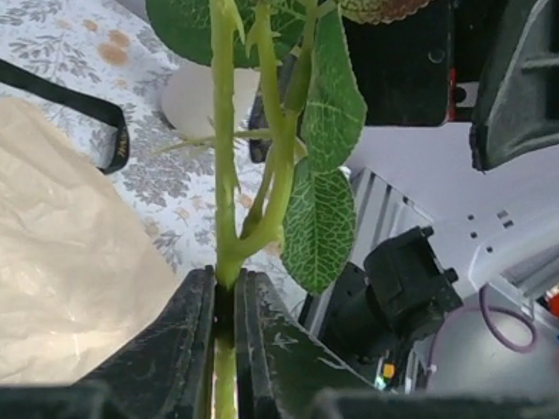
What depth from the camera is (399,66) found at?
22.7cm

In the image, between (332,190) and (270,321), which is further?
(332,190)

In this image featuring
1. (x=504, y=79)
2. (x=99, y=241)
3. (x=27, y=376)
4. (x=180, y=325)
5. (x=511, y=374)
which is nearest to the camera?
(x=180, y=325)

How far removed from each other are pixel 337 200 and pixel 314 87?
24mm

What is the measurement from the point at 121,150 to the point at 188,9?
1.742 feet

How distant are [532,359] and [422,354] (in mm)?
204

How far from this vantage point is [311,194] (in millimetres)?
126

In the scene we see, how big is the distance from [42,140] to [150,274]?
166mm

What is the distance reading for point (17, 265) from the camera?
493 millimetres

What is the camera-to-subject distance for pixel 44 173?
1.807 feet

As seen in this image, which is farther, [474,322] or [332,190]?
[474,322]

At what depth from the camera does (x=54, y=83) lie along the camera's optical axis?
2.130 feet

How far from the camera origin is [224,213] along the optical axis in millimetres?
122

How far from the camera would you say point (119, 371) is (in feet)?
0.27

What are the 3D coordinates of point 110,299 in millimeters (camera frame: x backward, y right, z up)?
(-523, -147, -78)

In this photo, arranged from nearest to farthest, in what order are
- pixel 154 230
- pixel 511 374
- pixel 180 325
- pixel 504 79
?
pixel 180 325 < pixel 504 79 < pixel 154 230 < pixel 511 374

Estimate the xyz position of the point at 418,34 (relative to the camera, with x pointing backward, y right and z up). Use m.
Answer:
(-0.219, 0.049, 0.062)

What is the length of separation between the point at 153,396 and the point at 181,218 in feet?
1.88

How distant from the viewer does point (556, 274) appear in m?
0.84

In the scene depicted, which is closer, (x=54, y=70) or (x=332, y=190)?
(x=332, y=190)

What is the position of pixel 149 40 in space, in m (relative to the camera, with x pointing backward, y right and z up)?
(-0.812, -0.176, 0.227)

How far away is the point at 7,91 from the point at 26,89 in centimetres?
2.1

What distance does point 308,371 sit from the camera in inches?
3.29
